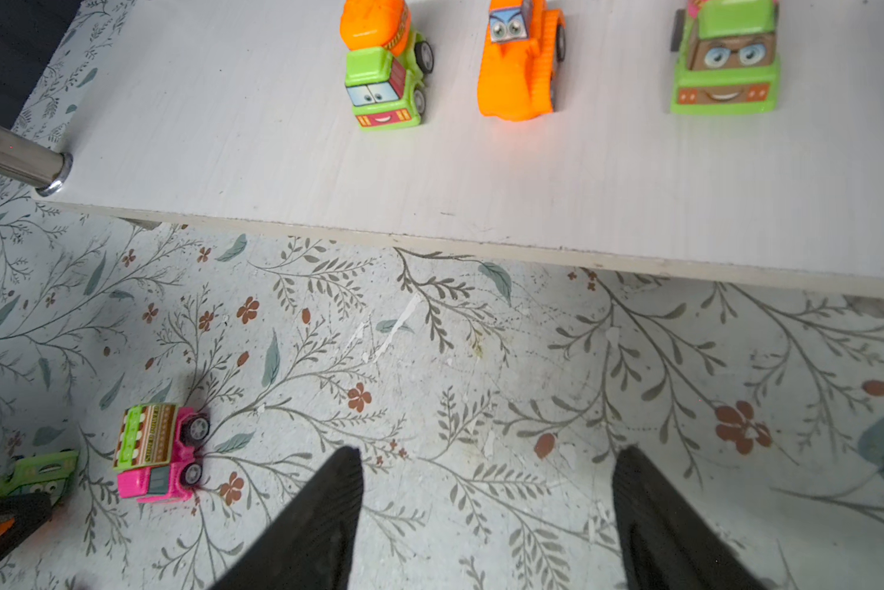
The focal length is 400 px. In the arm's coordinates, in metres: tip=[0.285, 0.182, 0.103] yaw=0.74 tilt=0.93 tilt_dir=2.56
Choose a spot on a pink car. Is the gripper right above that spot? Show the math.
Pink car: at (165, 431)
Going straight down, the gripper lands at: (552, 450)
Offset right in the picture ≈ -0.210 m
Offset up in the picture ≈ 0.009 m
Picture right, in the arm's axes = (cos(yaw), sin(yaw)) = (cos(0.74), sin(0.74)) = (0.738, 0.674)
Picture up, in the arm's axes = (-sin(yaw), cos(yaw)) = (-0.674, 0.738)
Move = offset right × picture right + offset up × picture up = -0.210 × (0.738, 0.674) + 0.009 × (-0.674, 0.738) = (-0.161, -0.135) m
Target = tip + move = (0.285, 0.182) + (-0.161, -0.135) = (0.124, 0.047) m
Length of the move = √((-0.161)² + (-0.135)²) = 0.210 m
Lined up (within 0.02 m)? 0.210 ≥ 0.02, so no
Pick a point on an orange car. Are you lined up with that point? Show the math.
Orange car: at (526, 45)
Going straight down, the gripper lands at: (552, 450)
Offset right in the picture ≈ 0.016 m, after correcting for the viewing angle (in raw pixels, the point is left of the landing spot)
Offset up in the picture ≈ 0.125 m
Picture right, in the arm's axes = (cos(yaw), sin(yaw)) = (cos(0.74), sin(0.74)) = (0.738, 0.674)
Picture up, in the arm's axes = (-sin(yaw), cos(yaw)) = (-0.674, 0.738)
Move = offset right × picture right + offset up × picture up = 0.016 × (0.738, 0.674) + 0.125 × (-0.674, 0.738) = (-0.072, 0.103) m
Target = tip + move = (0.285, 0.182) + (-0.072, 0.103) = (0.213, 0.285) m
Length of the move = √((-0.072)² + 0.103²) = 0.126 m
Lined up (within 0.02 m)? 0.126 ≥ 0.02, so no
